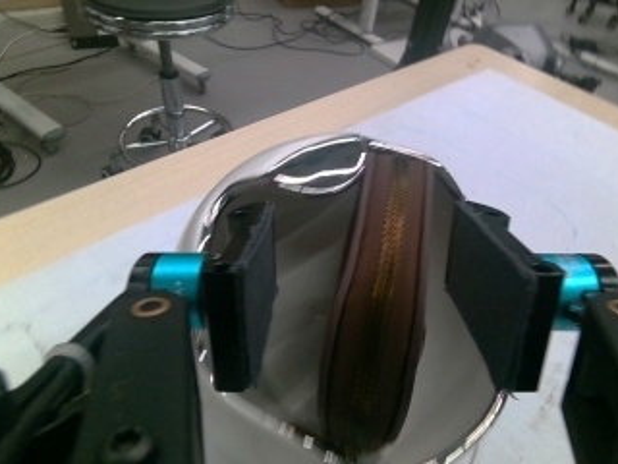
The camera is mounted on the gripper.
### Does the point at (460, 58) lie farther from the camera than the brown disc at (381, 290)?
Yes.

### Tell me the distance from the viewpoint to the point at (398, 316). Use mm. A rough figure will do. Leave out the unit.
112

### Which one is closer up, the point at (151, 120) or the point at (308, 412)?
point at (308, 412)

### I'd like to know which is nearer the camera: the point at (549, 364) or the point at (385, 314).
point at (385, 314)

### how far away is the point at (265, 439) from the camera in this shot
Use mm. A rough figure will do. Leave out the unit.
94

